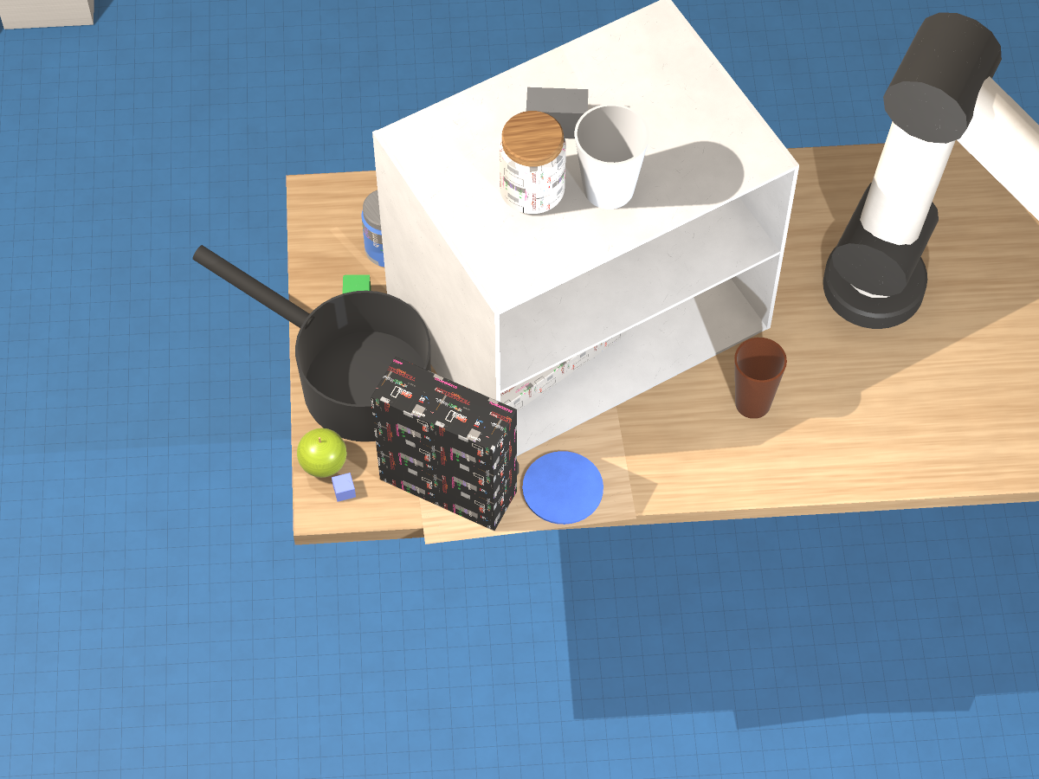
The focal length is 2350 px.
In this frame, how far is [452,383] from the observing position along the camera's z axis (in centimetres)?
278.4

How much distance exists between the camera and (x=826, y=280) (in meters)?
3.071

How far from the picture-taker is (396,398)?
109.18 inches

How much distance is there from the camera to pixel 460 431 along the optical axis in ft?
9.026

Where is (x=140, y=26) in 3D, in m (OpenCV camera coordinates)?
(-0.664, -0.637, 4.121)

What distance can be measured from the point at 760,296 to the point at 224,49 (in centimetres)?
142.5

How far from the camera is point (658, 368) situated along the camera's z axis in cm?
303.3

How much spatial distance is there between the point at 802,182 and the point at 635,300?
1.418 feet

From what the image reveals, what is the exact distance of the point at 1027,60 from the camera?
13.403 ft

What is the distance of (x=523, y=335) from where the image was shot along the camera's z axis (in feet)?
9.340

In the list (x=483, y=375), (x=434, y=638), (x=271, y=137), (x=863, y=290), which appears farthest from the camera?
(x=271, y=137)

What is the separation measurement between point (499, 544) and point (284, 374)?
1.510ft

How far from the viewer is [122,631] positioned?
139.59 inches

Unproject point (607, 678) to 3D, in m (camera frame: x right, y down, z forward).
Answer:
(0.131, 0.431, 3.508)

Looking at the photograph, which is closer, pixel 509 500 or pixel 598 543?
pixel 509 500

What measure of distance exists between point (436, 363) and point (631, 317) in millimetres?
290

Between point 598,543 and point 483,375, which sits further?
point 598,543
